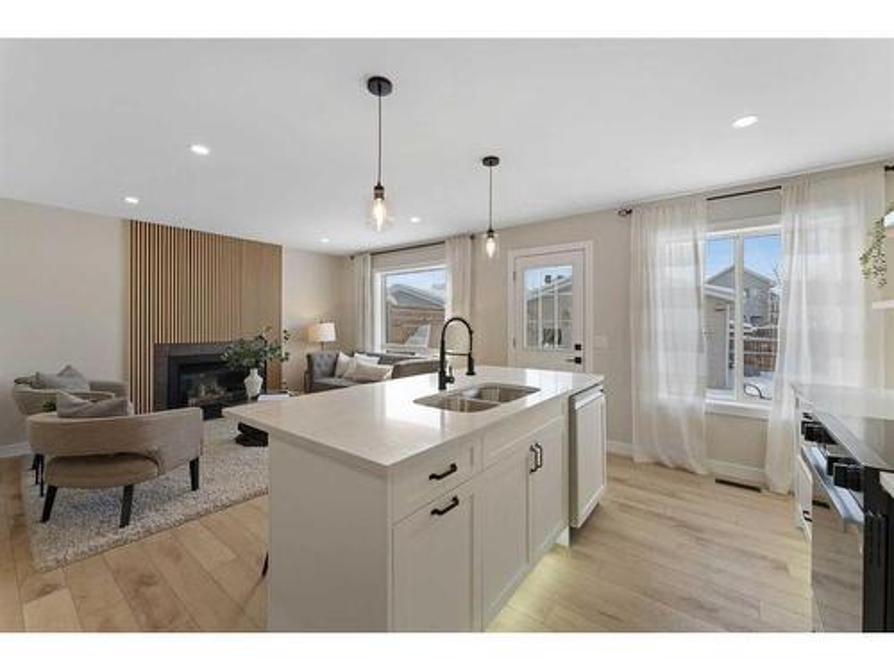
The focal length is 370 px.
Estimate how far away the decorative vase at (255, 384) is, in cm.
428.5
